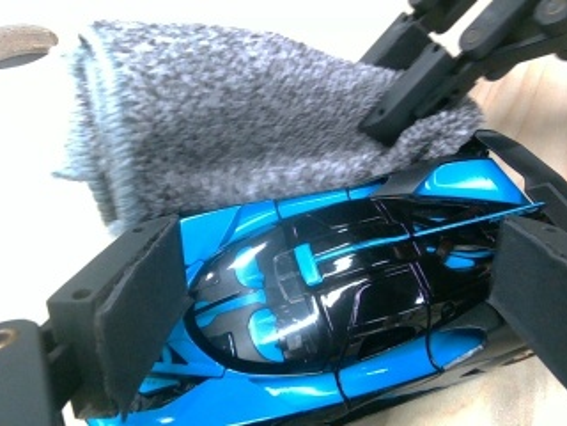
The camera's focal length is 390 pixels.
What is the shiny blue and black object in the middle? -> A toy sports car
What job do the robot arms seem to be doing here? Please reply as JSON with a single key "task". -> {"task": "wiping a toy car with a cloth"}
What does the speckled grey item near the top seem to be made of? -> Fluffy fabric, like terry cloth
What's the camera depth reading for the blue toy car seen at column 325, row 302? No need to be exact. -> That's 4 in.
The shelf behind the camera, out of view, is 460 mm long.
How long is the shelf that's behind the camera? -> The shelf behind the camera is 460 mm long.
